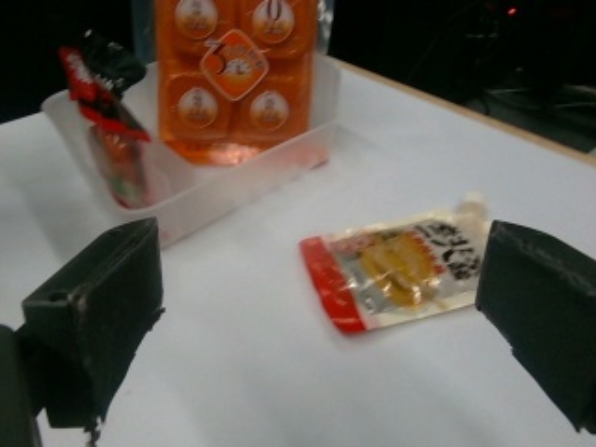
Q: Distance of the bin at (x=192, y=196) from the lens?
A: 12.1 inches
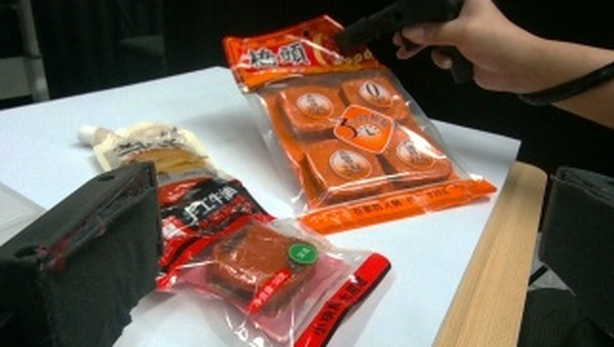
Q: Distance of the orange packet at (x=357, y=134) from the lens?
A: 15.2 inches
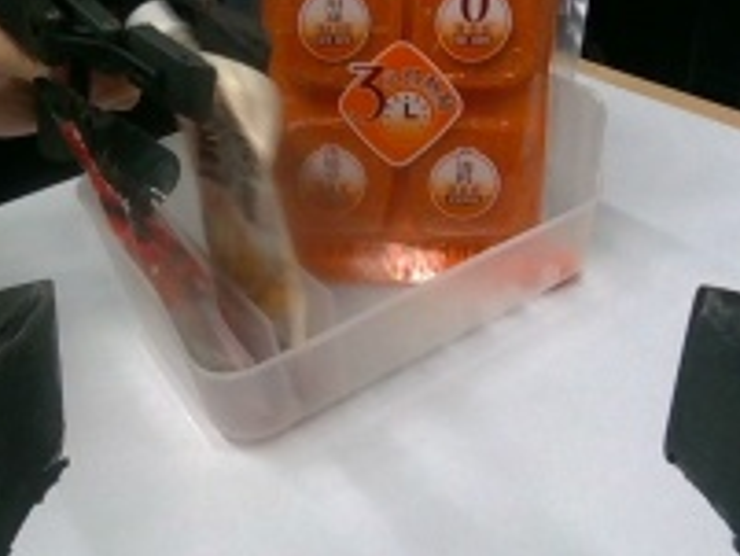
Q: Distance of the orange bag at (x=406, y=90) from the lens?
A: 16.0 inches
